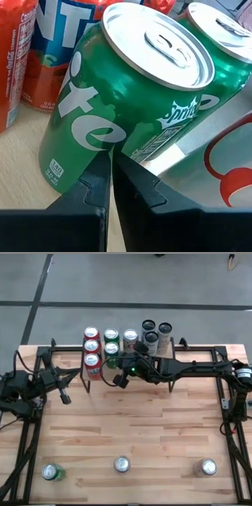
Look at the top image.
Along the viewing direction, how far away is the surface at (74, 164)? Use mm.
130 mm
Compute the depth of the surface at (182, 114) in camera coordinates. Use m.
0.101 m
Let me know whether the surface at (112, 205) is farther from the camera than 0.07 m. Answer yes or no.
yes
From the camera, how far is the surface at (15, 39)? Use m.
0.104 m
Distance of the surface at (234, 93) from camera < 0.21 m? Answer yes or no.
yes
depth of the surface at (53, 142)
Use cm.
13.2 cm
